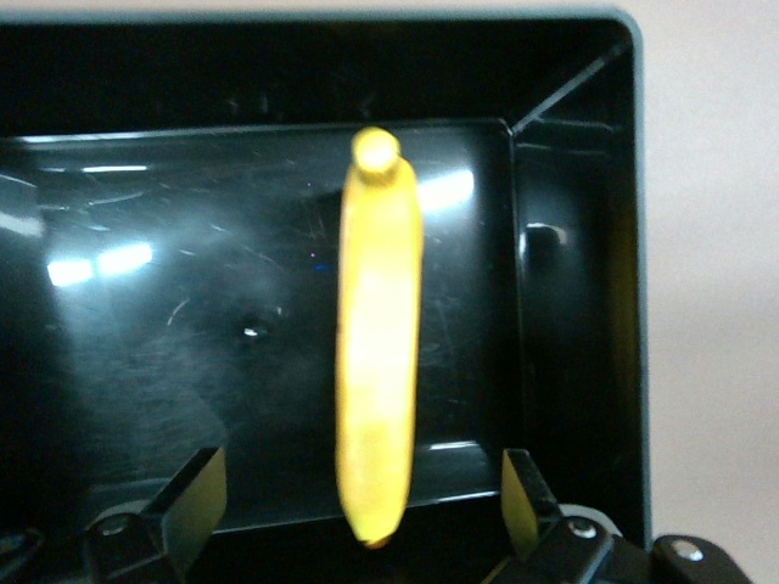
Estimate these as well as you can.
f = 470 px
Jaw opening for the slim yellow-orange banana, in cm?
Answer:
Approximately 4.0cm
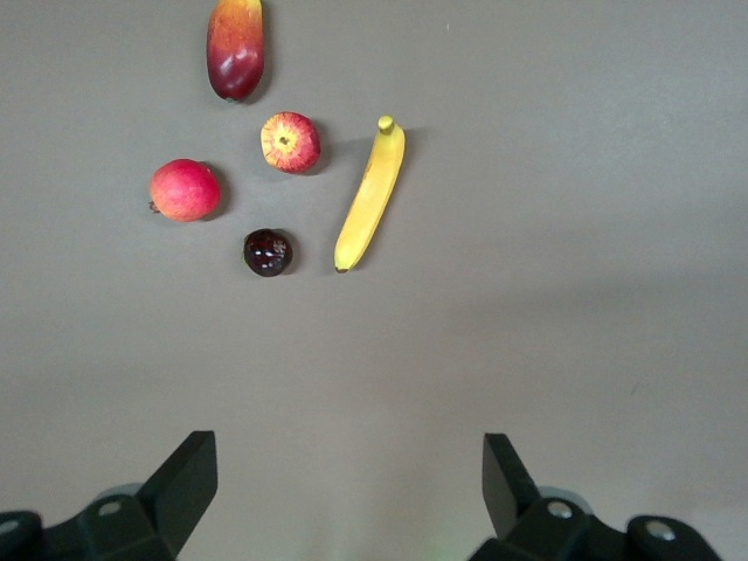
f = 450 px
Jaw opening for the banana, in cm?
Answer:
Approximately 4.1cm
